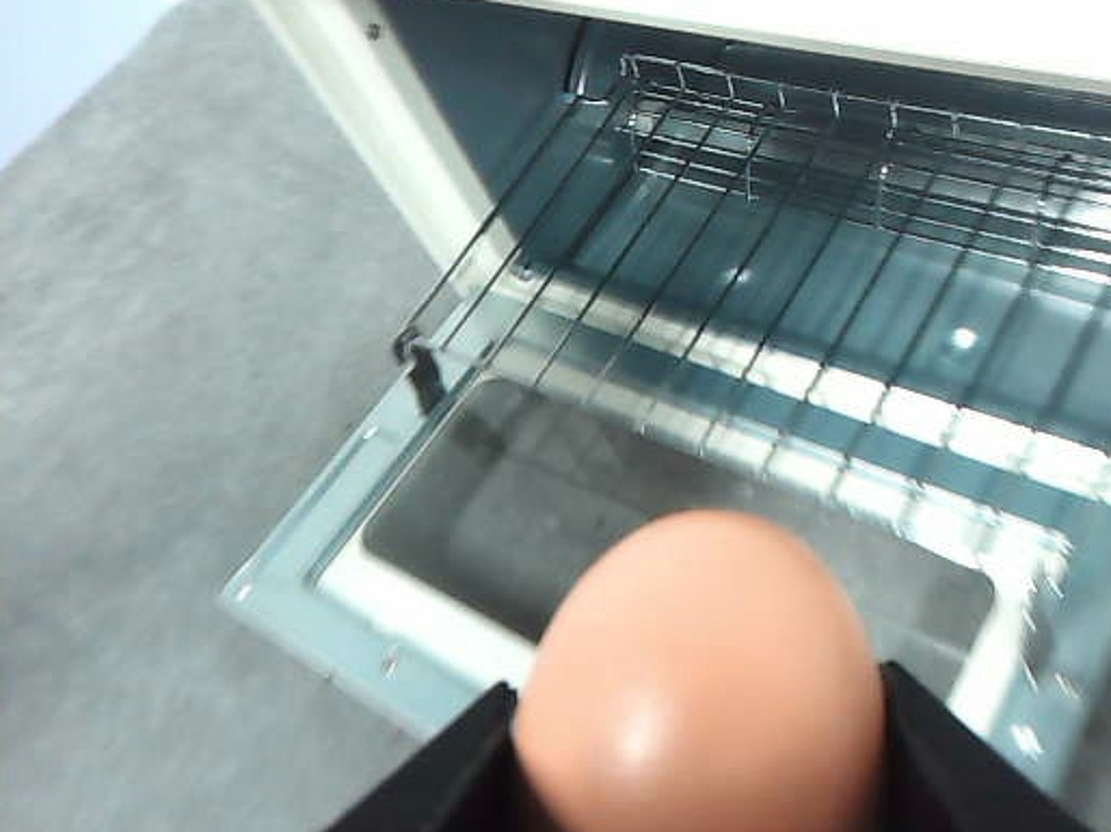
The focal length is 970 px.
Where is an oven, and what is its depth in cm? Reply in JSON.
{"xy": [988, 301], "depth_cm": 36.8}
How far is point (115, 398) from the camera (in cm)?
51.1
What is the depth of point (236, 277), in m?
0.537
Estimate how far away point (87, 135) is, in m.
0.657
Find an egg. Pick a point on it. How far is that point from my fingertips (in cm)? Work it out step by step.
Where the fingertips would meet: pixel (699, 704), depth ≈ 12.3 cm
Egg: pixel (701, 731), depth ≈ 9.2 cm
Forward = object depth − fingertip depth = 9.2 − 12.3 = -3.1 cm
Right of the fingertips ≈ 0.0 cm
Down from the fingertips ≈ -0.5 cm
Distance = √(forward² + right² + down²) = √((-3.1)² + 0.0² + (-0.5)²) = 3.1 cm
